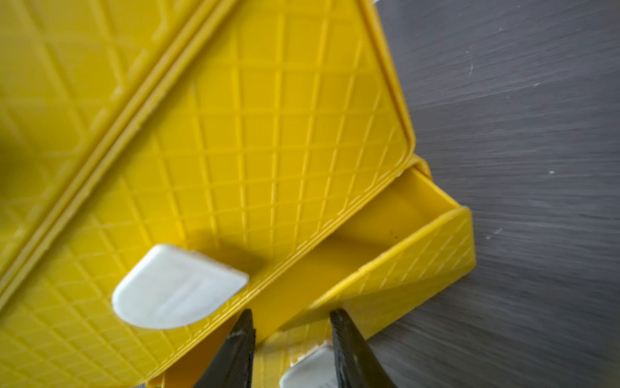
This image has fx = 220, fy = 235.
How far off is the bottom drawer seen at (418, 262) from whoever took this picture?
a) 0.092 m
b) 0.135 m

a)

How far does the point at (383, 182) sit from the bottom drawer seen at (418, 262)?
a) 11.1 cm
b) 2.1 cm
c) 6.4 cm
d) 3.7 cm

d)

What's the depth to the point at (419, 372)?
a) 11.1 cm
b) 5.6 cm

a)

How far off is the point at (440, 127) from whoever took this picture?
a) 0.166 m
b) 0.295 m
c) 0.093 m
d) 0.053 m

a)

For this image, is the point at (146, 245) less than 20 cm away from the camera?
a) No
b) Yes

b)

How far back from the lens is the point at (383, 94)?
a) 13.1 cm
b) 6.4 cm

b)

